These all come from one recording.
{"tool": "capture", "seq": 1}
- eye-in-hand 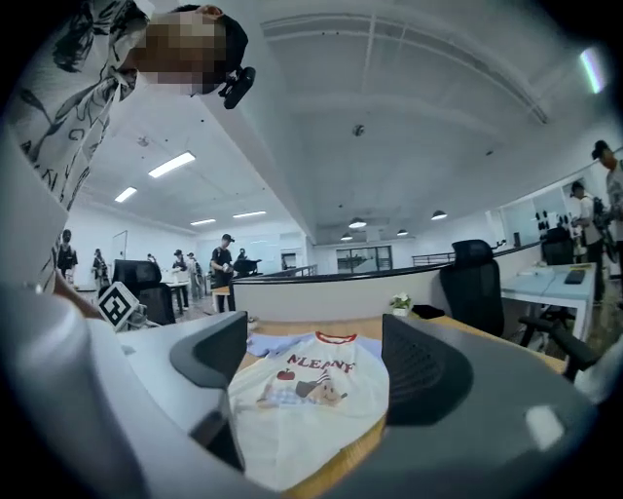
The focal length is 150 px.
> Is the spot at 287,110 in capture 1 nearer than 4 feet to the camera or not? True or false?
False.
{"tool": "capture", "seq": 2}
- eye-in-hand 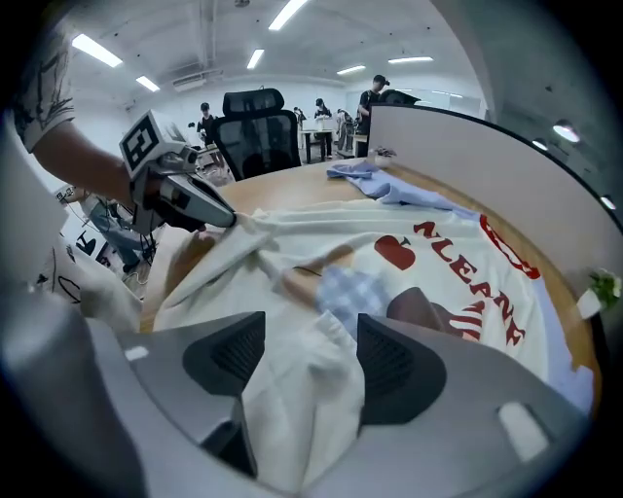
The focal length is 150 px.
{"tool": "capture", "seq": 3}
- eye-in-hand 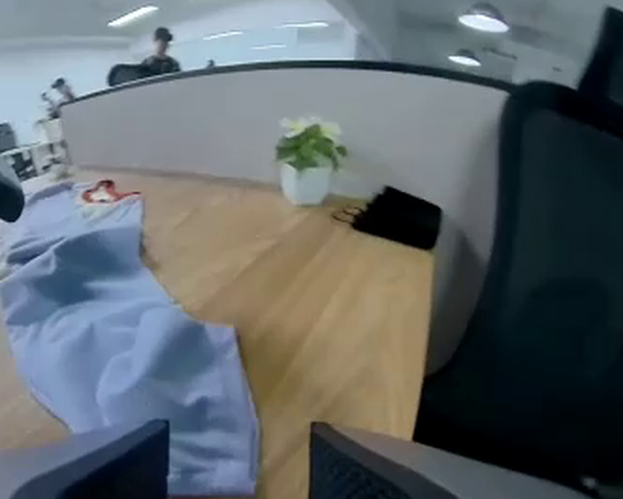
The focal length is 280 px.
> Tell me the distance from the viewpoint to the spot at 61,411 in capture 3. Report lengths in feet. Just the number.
0.4
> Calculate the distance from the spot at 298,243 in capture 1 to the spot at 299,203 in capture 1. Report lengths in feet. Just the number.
10.2
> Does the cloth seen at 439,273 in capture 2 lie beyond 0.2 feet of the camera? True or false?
True.
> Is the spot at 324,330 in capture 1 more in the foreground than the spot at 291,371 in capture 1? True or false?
False.
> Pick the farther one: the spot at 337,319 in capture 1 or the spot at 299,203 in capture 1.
spot at 299,203 in capture 1
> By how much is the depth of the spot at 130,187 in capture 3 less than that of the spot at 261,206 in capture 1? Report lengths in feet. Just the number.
16.0
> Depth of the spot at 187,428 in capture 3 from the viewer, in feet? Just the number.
0.4
